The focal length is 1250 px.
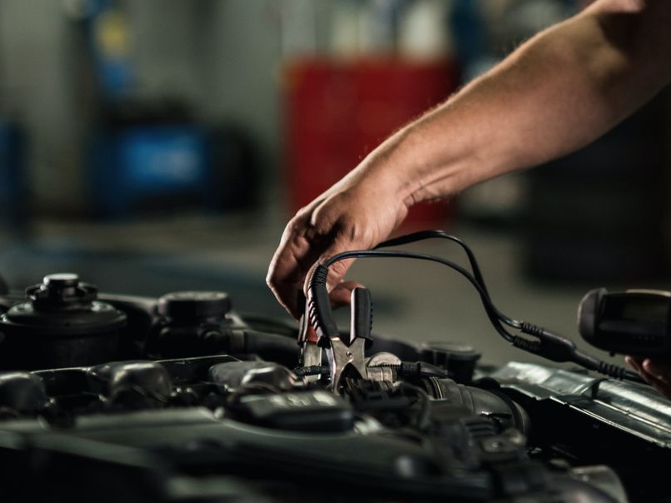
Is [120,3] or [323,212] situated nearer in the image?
[323,212]

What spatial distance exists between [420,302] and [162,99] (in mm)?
3783

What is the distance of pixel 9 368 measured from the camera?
49.9 inches

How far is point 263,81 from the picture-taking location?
9.81 meters

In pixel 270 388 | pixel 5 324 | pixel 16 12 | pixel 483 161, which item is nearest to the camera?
pixel 270 388

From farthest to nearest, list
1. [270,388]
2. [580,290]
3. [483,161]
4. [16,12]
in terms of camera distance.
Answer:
[16,12], [580,290], [483,161], [270,388]

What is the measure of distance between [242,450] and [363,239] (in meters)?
0.53

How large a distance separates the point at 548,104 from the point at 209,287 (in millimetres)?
4207

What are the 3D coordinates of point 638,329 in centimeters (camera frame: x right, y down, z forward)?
(24, 6, 97)

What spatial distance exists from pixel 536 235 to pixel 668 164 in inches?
27.4

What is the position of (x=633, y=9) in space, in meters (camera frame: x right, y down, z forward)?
(0.39, -0.32, 1.62)

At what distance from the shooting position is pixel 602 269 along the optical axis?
5563mm

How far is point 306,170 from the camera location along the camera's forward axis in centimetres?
772

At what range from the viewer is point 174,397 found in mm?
1025

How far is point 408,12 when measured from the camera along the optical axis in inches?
313

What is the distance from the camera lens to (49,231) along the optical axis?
25.8ft

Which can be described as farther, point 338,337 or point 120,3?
point 120,3

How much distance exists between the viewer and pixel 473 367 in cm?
135

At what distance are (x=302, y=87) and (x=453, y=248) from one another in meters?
1.64

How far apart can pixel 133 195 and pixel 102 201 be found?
214 mm

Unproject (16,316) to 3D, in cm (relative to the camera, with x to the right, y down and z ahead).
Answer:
(-31, 6, 125)

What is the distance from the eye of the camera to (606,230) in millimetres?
5522
